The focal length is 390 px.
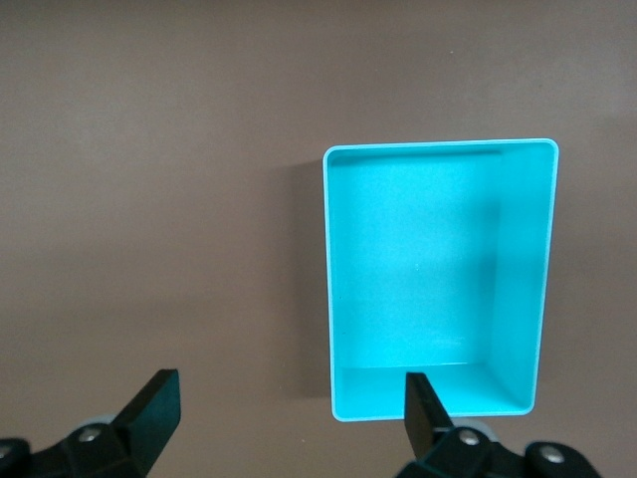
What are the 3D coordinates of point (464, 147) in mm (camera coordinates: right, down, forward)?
(163, -105, 436)

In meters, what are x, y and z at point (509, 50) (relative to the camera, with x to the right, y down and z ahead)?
(0.229, -0.232, 0.465)

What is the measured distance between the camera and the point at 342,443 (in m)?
0.572

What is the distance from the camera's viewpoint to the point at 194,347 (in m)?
0.541

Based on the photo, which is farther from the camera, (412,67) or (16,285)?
(16,285)

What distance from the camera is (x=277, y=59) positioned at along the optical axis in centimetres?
46.7

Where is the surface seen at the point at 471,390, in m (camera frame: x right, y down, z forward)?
(0.191, 0.191, 0.486)

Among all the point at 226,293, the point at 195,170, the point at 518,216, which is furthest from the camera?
the point at 226,293

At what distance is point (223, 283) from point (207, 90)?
249 millimetres

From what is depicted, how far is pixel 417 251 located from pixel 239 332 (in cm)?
26.8

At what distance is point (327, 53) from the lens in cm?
46.6

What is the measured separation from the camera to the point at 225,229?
50.8 cm

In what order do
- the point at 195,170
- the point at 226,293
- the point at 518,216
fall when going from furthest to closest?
the point at 226,293 > the point at 195,170 > the point at 518,216

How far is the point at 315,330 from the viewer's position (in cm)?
53.6

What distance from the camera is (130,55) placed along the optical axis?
46.6cm

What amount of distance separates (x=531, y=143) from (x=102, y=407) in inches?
25.89

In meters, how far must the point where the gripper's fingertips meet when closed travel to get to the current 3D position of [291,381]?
0.415

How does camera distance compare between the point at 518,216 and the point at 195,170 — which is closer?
the point at 518,216

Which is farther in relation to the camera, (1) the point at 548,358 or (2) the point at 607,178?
(1) the point at 548,358

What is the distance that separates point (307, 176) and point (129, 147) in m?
0.229

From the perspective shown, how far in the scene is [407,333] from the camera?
536mm

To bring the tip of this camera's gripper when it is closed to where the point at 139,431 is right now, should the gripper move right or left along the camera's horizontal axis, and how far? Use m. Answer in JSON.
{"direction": "left", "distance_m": 0.045}

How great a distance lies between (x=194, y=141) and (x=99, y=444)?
436 mm

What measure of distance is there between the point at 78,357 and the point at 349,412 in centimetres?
39.3

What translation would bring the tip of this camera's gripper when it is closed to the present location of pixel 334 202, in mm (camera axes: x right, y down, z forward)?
(29, -109, 337)

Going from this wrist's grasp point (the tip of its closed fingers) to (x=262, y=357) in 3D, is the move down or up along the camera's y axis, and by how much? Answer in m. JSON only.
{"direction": "down", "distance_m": 0.105}

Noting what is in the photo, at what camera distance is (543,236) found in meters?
0.401
